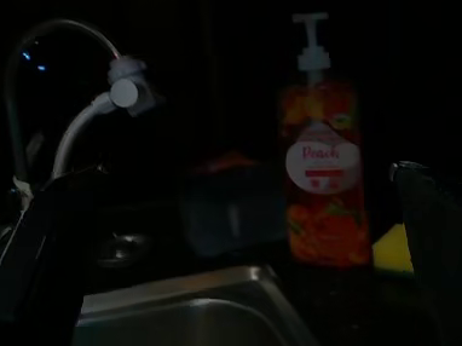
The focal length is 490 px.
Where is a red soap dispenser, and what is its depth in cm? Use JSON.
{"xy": [321, 188], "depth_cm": 49.4}
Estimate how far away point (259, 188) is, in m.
0.579
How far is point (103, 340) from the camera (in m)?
0.522
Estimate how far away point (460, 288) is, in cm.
7.9
